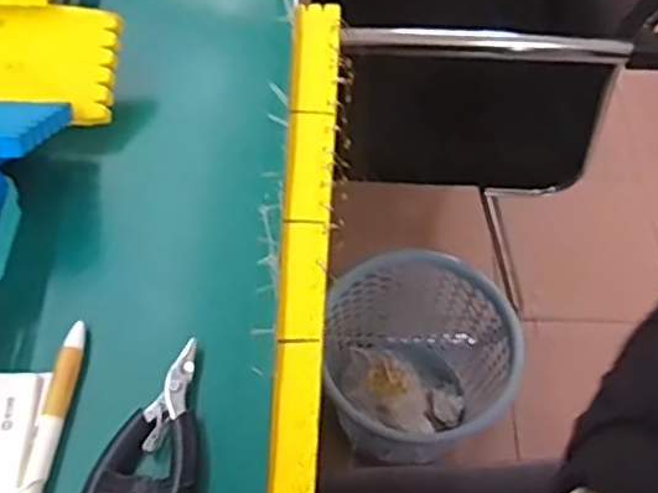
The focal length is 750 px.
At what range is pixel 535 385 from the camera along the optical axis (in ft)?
4.04

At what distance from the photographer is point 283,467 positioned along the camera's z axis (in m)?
0.35

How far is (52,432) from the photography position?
363 mm

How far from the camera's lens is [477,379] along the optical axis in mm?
1167

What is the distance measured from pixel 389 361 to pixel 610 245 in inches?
20.33

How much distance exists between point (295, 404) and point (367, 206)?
1016 millimetres

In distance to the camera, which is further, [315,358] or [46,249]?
[46,249]

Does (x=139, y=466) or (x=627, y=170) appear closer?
(x=139, y=466)

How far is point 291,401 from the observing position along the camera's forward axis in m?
0.37

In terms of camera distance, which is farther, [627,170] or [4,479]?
[627,170]

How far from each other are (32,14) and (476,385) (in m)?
0.89

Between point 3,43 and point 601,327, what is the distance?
1102 mm

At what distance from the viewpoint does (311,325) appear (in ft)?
1.30

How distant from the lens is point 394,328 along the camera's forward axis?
1.19 metres

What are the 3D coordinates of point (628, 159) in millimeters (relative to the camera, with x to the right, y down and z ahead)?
(581, -169, 1435)

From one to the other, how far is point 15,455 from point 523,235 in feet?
3.60

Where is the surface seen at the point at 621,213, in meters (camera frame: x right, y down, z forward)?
(0.553, -0.062, 1.399)

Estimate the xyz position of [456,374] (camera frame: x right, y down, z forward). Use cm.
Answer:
(20.2, 20.3, 117.2)

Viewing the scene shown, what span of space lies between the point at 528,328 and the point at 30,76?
992mm

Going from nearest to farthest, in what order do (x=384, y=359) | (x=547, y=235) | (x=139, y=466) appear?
(x=139, y=466) → (x=384, y=359) → (x=547, y=235)

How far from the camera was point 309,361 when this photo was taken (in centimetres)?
38.4

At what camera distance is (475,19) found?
1.02 meters

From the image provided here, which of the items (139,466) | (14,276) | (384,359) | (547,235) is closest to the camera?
(139,466)
